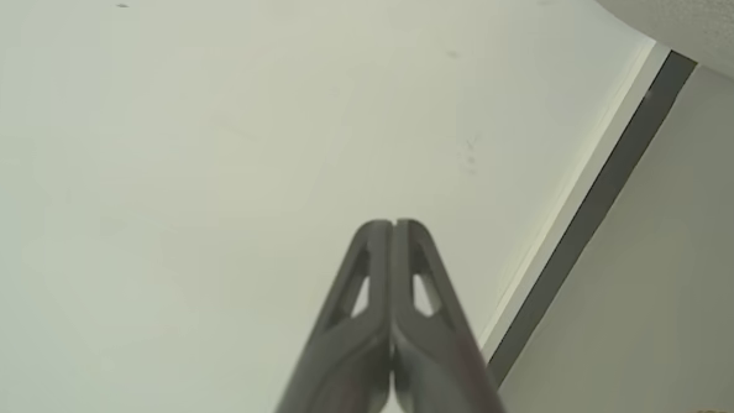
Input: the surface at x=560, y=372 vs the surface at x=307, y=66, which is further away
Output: The surface at x=560, y=372.
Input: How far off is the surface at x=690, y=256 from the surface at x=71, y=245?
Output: 669 mm.
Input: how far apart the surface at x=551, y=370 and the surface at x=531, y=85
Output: 374 mm.
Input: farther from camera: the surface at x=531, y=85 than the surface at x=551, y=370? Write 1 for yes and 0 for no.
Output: 0
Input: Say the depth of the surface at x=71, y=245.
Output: 683 mm.
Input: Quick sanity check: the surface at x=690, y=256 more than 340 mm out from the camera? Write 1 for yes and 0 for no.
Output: 1
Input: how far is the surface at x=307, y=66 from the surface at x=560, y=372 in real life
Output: 490 mm.
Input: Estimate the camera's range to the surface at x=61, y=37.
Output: 573 mm.
